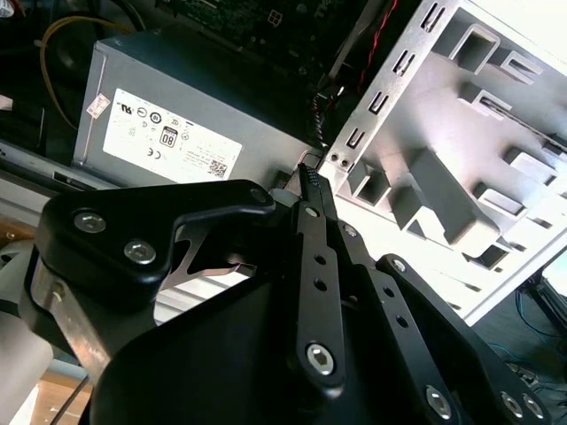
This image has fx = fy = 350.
closer to camera (the point at (263, 157) vs the point at (518, 98)): point at (263, 157)
distance from camera to the point at (505, 228) (centimeters): 41
distance from camera to the point at (84, 129) (centimeters): 21
the point at (128, 191) camera depth (centimeters): 9
distance between the point at (264, 320) and the point at (518, 98) (centimeters): 37
the point at (505, 228) ↔ the point at (84, 129) distance (centimeters): 44
the point at (38, 126) distance to camera (centimeters): 21
viewer distance to the point at (264, 320) (centimeters): 8
